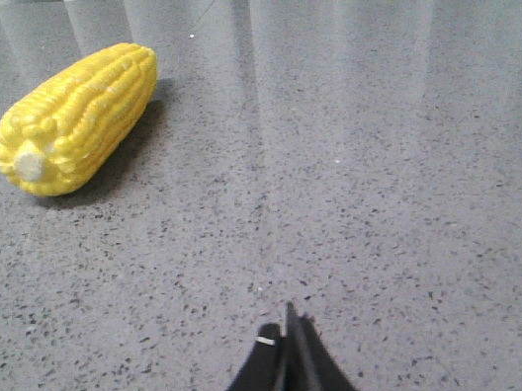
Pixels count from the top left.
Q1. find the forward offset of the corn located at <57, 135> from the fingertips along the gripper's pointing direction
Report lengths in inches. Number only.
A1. 5.2

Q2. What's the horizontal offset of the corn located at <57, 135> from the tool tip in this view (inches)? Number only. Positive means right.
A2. -4.3

